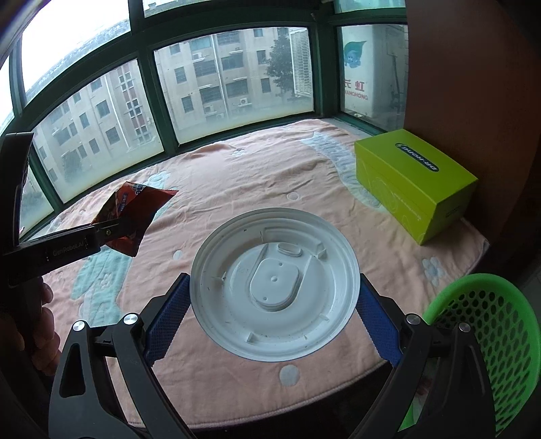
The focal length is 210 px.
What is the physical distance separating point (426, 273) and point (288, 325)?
24.7cm

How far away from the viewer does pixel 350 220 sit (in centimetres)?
32.8

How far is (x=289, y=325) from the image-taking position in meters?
0.097

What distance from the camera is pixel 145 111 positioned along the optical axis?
54.8 cm

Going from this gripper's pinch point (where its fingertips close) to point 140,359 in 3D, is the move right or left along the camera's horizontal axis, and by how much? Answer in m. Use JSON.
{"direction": "left", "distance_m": 0.044}

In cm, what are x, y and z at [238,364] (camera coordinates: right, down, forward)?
(-3.7, 16.2, 18.7)

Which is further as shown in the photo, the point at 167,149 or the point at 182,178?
the point at 167,149

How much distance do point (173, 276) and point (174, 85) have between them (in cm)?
61.3

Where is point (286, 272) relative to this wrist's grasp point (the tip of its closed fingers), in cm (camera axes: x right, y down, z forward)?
(0.7, -0.6, -1.3)

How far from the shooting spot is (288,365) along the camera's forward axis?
0.596ft

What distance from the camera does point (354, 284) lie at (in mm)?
100

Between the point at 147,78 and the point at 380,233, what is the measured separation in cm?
75.0

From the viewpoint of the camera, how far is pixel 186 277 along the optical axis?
106 mm

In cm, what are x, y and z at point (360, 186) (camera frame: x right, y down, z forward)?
(17.9, -6.4, 39.3)

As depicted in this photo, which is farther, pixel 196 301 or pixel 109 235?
pixel 109 235

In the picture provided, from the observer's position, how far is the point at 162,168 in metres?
0.593

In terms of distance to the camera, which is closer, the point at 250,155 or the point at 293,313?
the point at 293,313

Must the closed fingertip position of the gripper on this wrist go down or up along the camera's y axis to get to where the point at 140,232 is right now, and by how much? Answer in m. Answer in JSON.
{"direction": "up", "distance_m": 0.022}

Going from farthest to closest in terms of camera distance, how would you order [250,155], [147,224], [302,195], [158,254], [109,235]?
[250,155]
[302,195]
[158,254]
[147,224]
[109,235]

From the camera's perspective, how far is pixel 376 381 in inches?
6.00

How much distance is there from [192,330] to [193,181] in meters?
0.375

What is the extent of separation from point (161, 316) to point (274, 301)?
0.190ft

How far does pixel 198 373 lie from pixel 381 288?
0.245m

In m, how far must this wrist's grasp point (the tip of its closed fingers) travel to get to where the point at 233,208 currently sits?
0.277

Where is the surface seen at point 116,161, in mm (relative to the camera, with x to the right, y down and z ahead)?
(-587, -217, 607)

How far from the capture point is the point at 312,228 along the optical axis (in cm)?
12.4

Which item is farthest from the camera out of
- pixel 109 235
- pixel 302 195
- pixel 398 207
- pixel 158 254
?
pixel 302 195
